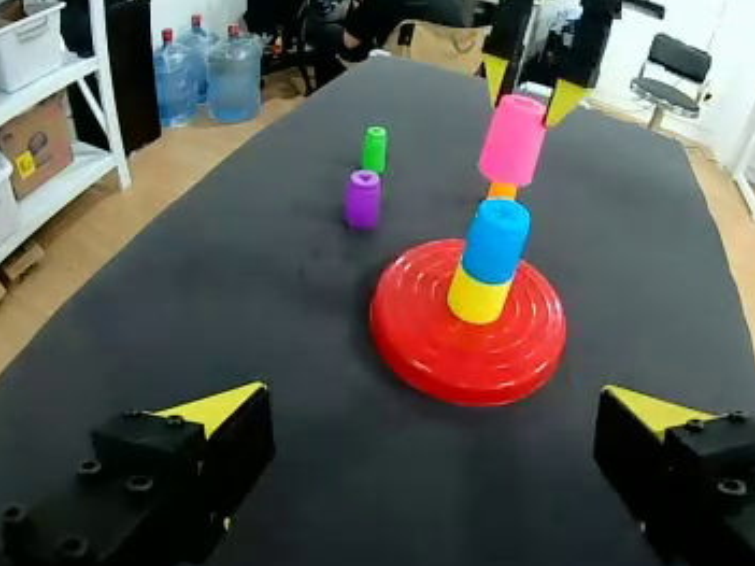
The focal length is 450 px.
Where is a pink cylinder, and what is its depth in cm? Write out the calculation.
Position in the image: (510, 136)
Edge pixels: (486, 133), (540, 147)
Apparent span = sqrt((540 - 486)^2 + (147 - 133)^2) = 56 px
Real span ≈ 3.8 cm
Depth = focal length * real span / apparent span = 450 * 3.8 / 56 = 30.5 cm
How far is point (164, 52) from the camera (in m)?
1.703
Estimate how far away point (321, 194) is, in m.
0.509
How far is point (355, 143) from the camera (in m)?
0.622
